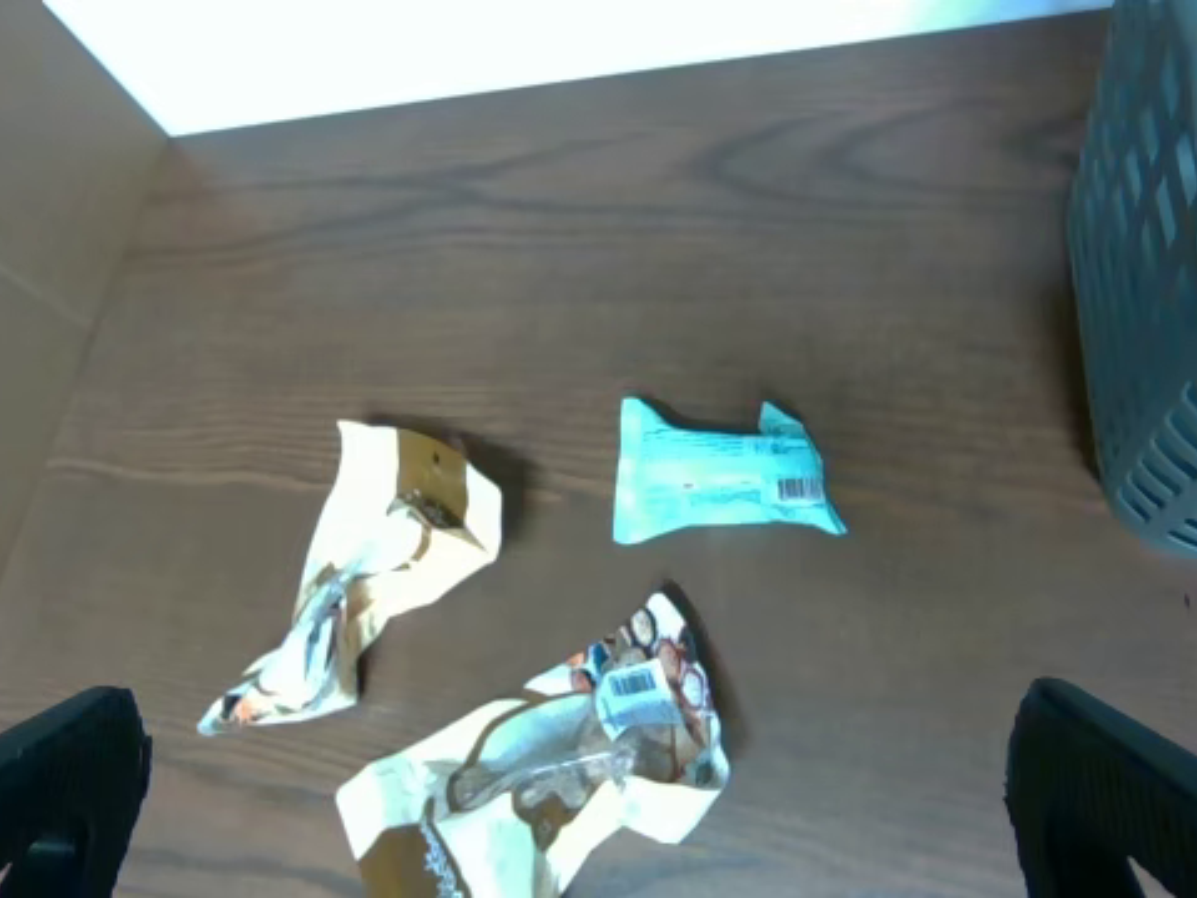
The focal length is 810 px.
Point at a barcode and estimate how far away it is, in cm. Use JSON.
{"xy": [796, 490], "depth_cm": 42.7}
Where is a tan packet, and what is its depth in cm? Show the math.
Pixel: (407, 525)
Opposite edges: (311, 717), (440, 442)
Size in the image = √((440 - 311)² + (717 - 442)²) = 304 px
True size ≈ 17.9 cm
Depth = focal length · true size / size in the image = 810 · 17.9 / 304 = 47.7 cm
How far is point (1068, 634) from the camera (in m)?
0.393
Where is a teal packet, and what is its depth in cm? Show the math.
Pixel: (701, 477)
Opposite edges: (619, 470), (821, 470)
Size in the image = 821 - 619 = 202 px
True size ≈ 11.0 cm
Depth = focal length · true size / size in the image = 810 · 11.0 / 202 = 44.1 cm
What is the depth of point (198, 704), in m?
0.533
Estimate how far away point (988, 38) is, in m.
0.537
